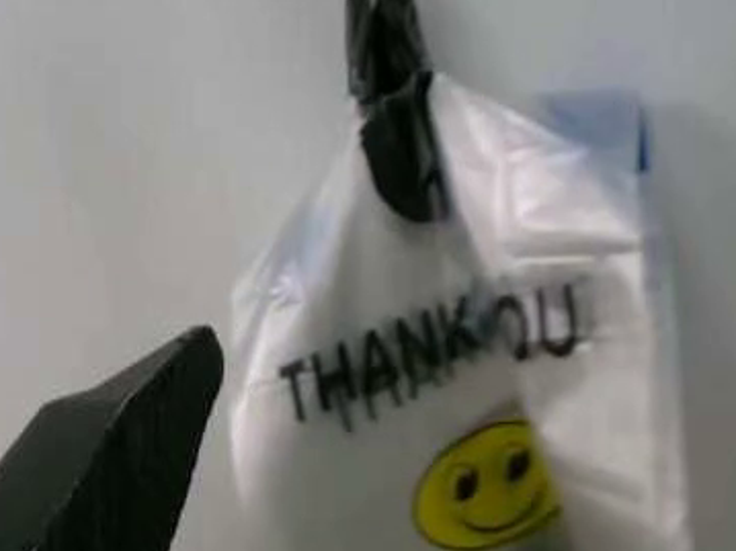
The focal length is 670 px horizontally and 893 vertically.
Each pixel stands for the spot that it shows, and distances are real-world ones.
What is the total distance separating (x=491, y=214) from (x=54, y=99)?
1.235ft

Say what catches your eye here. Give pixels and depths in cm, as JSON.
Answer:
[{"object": "bag", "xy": [464, 457], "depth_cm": 42.2}]

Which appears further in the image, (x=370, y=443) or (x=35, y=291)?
(x=35, y=291)

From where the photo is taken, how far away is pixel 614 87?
1.265 ft

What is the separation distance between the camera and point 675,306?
15.18 inches

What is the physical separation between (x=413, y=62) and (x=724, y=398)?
24.2cm

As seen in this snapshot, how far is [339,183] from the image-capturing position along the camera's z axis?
0.433 metres

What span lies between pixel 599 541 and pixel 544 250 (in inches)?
4.76

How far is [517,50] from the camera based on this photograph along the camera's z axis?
0.406m

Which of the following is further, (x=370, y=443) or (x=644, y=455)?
(x=370, y=443)

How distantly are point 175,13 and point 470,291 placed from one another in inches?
10.42

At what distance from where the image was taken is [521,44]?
404 millimetres

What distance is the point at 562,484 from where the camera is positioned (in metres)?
0.353

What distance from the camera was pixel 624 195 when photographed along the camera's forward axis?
0.315m

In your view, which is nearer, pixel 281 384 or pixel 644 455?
pixel 644 455

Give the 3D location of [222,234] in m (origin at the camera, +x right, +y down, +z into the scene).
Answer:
(-0.107, -0.022, 0.512)

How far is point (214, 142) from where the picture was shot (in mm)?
504

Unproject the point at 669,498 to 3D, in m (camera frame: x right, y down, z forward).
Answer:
(0.141, 0.078, 0.294)
